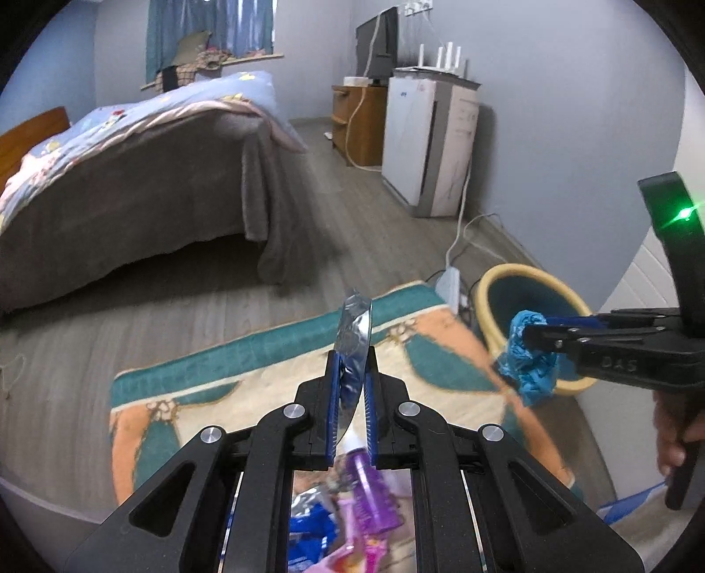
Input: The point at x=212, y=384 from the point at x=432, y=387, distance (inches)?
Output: Roughly 10.3 in in a straight line.
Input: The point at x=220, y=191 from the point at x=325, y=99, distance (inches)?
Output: Roughly 106.7 in in a straight line.
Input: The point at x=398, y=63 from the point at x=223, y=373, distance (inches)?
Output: Roughly 58.9 in in a straight line.
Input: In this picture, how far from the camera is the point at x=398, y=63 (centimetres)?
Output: The depth is 100.3 cm.
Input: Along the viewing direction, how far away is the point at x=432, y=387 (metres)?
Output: Its depth is about 0.297 m.
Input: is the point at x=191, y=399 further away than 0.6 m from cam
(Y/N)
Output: N
